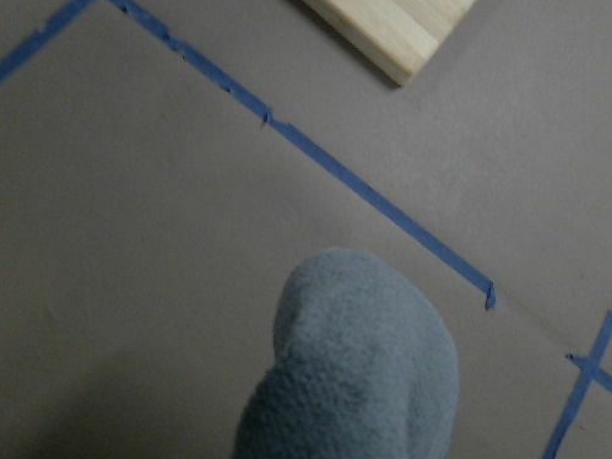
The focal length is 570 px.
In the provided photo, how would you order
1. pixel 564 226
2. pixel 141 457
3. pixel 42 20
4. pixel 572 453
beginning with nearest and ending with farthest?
pixel 141 457 → pixel 42 20 → pixel 572 453 → pixel 564 226

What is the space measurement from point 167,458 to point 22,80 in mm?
215

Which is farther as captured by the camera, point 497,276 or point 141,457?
point 497,276

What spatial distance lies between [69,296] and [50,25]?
154 millimetres

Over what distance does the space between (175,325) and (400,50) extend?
0.223 m

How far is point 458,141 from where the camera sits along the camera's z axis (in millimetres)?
382

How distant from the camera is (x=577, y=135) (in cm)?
41.4

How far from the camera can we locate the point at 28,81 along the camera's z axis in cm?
31.1

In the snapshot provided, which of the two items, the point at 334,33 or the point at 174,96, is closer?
the point at 174,96

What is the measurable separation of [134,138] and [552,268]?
0.281 m

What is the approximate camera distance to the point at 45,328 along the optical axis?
287 millimetres

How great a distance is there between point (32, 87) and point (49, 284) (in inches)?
4.27

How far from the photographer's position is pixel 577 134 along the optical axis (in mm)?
415

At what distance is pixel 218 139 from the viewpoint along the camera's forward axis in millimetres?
335

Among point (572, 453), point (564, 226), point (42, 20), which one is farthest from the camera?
point (564, 226)

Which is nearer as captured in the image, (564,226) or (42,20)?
(42,20)

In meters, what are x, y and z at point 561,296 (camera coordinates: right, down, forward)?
(0.171, 0.045, 0.379)

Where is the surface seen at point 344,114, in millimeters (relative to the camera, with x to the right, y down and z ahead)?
(24, -73, 362)

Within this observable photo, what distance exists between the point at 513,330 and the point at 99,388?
24.9 cm

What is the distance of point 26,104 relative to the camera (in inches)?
12.13

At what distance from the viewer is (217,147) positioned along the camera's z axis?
333mm

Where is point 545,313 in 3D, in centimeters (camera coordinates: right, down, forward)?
(15.8, 5.5, 37.2)

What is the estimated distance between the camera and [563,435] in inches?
14.05
